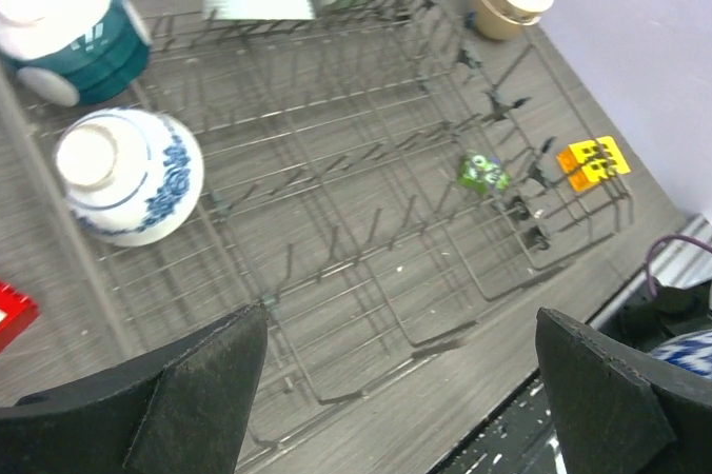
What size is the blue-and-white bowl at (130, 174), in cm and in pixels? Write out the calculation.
Actual size ≈ 10.8 cm
Opposite edges: (112, 107), (154, 241)
Size in pixels = √((154 − 112)² + (241 − 107)²) = 140 px
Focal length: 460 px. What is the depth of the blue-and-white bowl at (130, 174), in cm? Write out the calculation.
Distance from the camera = focal length × actual size / size in pixels = 460 × 10.8 / 140 = 35.5 cm
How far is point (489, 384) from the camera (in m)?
0.52
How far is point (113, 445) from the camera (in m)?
0.07
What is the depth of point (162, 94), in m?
0.49
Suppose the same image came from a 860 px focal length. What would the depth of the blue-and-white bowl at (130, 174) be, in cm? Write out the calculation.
Distance from the camera = focal length × actual size / size in pixels = 860 × 10.8 / 140 = 66.3 cm
